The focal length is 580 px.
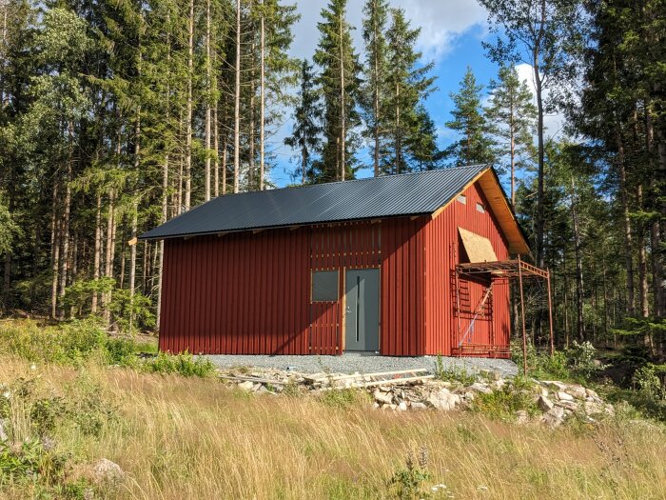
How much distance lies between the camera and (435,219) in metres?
15.5

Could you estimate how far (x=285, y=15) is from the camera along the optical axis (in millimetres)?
29344

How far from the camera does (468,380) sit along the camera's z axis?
11.7m

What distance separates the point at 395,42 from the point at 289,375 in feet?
88.0

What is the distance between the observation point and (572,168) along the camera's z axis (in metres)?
25.2

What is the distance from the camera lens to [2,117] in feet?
94.5

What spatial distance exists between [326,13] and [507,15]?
38.7 ft

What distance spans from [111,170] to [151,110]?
3.38 metres

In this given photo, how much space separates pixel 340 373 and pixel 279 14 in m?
22.0

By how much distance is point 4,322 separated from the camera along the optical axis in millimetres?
23078

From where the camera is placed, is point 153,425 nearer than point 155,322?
Yes

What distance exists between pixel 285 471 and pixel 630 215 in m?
11.0

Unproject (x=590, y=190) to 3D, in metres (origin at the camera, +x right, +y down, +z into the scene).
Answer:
(15.67, -3.65, 35.41)

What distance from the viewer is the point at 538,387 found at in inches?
430

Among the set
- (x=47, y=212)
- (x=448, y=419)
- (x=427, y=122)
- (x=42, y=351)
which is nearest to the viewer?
(x=448, y=419)

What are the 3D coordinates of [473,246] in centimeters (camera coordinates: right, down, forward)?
(410, -11, 1697)

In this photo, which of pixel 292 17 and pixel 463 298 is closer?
pixel 463 298

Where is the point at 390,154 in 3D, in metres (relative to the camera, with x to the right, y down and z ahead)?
(3.76, -6.22, 38.00)

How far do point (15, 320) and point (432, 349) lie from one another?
60.8 feet

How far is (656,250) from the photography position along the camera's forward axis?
53.1 ft

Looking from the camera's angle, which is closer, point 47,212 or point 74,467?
point 74,467

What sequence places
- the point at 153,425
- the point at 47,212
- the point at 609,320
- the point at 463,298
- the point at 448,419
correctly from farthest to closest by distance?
1. the point at 609,320
2. the point at 47,212
3. the point at 463,298
4. the point at 448,419
5. the point at 153,425

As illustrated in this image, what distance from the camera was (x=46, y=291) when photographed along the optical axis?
3472 cm
